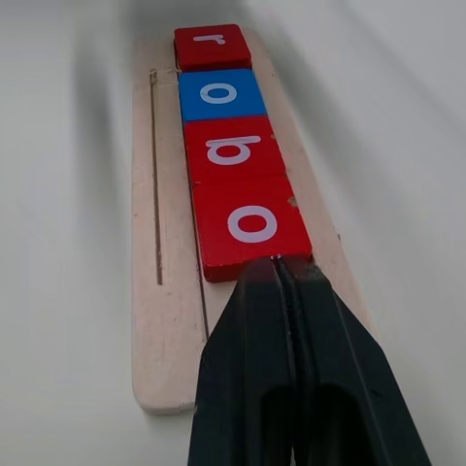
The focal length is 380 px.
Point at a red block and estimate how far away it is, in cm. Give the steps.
Pixel: (248, 220)
Edge pixels: (198, 234), (302, 220)
Size in the image = √((302 − 198)² + (234 − 220)²) = 105 px
True size ≈ 3.0 cm
Distance = focal length × true size ÷ size in the image = 380 × 3.0 ÷ 105 = 10.9 cm
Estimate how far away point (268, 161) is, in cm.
12.6
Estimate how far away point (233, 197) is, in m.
0.12
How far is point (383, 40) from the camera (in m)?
0.20
